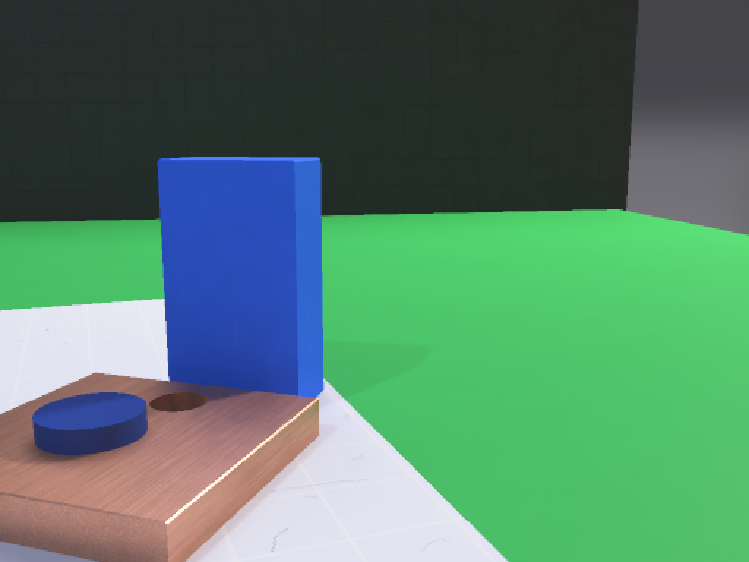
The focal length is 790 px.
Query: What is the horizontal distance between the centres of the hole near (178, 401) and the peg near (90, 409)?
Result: ~3.7 centimeters
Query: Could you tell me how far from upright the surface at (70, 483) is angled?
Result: ~90 degrees
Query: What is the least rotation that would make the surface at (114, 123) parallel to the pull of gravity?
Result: ~0 degrees
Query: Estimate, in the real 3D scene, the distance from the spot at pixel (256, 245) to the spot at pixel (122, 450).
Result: ~9.5 centimeters
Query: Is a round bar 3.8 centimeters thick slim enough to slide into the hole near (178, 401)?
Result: no
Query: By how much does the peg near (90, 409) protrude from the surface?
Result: ~0.8 centimeters
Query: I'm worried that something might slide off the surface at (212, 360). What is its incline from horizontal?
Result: ~90 degrees
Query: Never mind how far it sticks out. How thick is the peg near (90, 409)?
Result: ~3.5 centimeters
